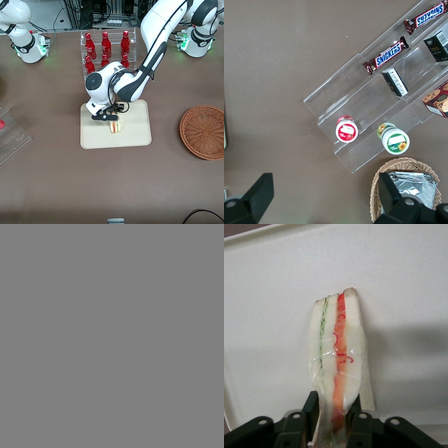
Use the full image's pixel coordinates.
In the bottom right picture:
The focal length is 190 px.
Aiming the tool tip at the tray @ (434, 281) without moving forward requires 10cm to the right and 11cm up.
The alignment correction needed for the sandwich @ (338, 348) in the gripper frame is 0cm to the right and 5cm up.
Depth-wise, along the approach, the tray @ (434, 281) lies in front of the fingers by 4cm.
